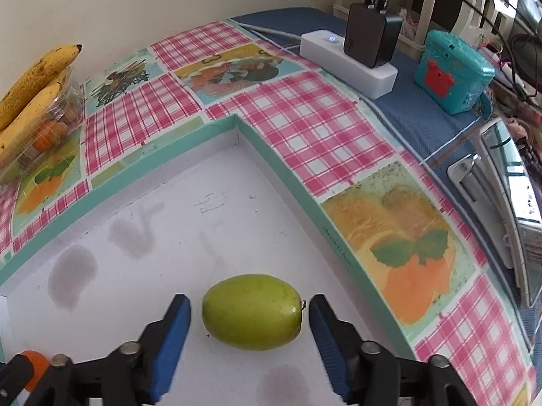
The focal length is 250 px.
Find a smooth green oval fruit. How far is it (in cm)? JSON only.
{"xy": [252, 312], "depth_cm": 10.5}
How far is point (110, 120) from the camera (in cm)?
21.9
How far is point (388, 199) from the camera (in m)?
0.162
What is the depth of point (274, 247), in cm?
15.4
